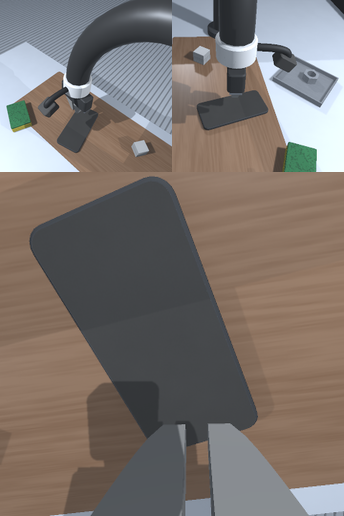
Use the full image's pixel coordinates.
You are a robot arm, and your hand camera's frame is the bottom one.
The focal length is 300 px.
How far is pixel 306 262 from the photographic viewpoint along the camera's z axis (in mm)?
148

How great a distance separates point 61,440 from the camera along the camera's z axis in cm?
21.3

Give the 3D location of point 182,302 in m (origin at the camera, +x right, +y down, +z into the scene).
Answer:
(0.005, -0.021, 0.154)

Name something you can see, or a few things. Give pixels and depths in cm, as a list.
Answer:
- phone (147, 307): 15.7 cm

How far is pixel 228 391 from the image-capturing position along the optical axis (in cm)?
17.6

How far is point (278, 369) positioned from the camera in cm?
17.7

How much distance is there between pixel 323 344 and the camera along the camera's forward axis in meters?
0.167

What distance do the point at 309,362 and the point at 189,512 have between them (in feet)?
0.523

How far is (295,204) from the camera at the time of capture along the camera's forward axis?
0.448ft

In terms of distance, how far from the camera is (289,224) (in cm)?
14.0

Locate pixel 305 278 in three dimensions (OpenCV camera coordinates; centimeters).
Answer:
(7.0, -3.5, 15.1)

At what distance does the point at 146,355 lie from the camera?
6.65 inches

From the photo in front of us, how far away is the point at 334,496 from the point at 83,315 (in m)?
0.230
